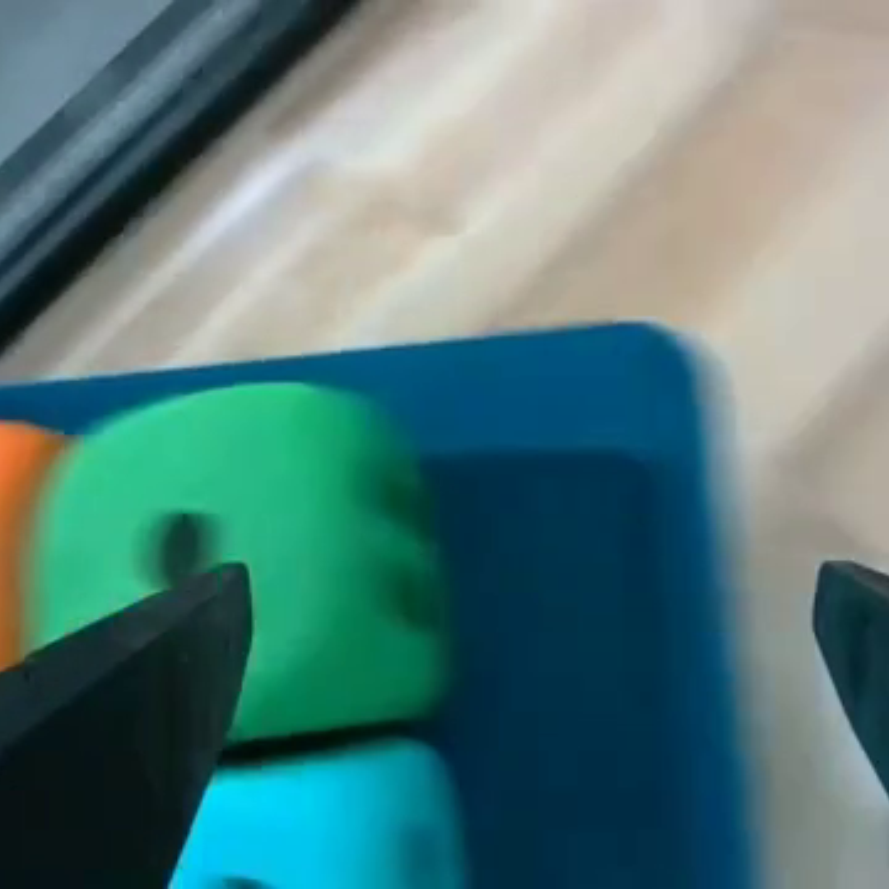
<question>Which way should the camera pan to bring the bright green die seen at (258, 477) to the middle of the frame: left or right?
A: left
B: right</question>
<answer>A: left</answer>
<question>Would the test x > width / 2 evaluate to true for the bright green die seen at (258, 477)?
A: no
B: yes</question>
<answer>A: no</answer>
